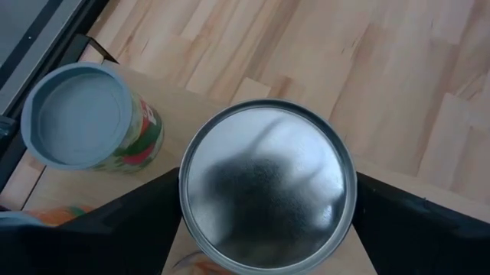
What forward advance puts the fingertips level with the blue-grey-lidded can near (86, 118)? The fingertips would come level with the blue-grey-lidded can near (86, 118) after a forward move of 4.2 cm.
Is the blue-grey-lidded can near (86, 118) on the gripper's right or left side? The blue-grey-lidded can near (86, 118) is positioned to the gripper's left.
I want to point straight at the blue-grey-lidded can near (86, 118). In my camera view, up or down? In the wrist camera frame, the gripper points at the blue-grey-lidded can near (86, 118) by going up.
